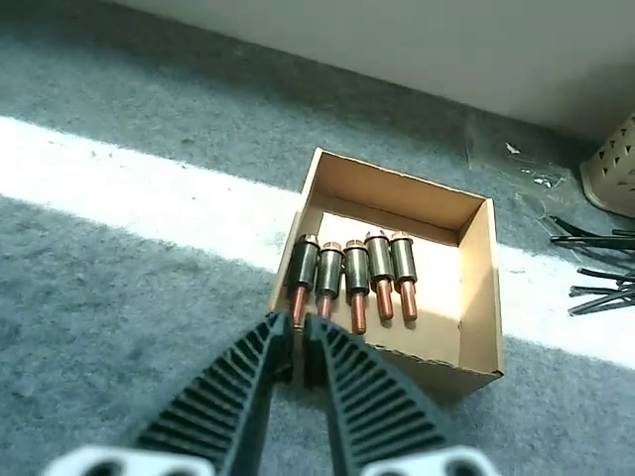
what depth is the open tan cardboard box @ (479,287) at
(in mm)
338 mm

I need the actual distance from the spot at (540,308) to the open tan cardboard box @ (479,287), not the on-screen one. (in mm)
79 mm

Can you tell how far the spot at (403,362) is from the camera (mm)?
274 mm

